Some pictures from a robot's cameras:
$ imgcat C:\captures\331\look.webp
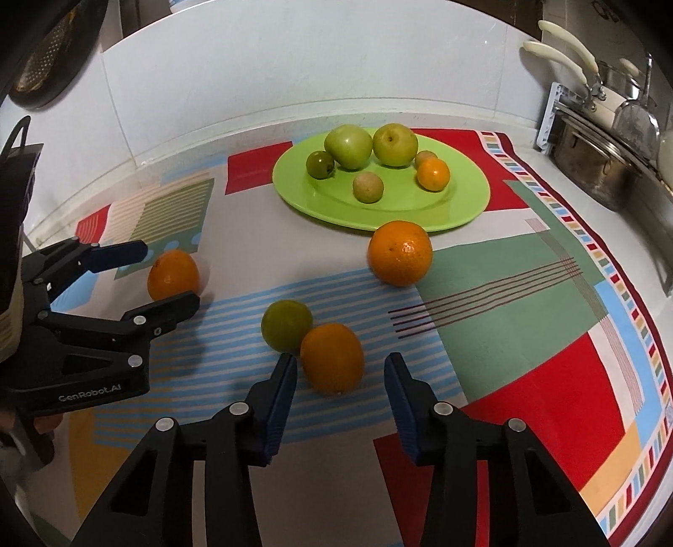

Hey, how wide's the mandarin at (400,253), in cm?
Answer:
4.0 centimetres.
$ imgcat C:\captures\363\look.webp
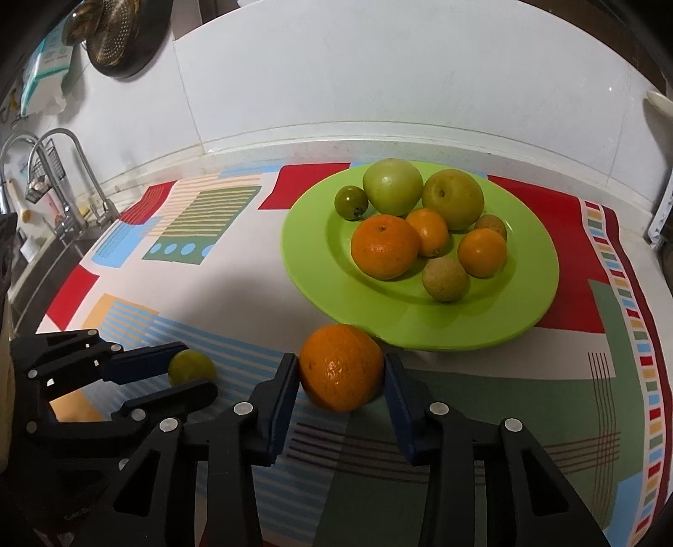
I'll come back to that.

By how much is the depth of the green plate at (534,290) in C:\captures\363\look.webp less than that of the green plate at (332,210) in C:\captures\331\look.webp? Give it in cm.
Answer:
6.1 centimetres.
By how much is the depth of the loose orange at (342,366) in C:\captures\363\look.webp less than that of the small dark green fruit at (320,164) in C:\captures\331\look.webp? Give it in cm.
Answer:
12.8 centimetres.
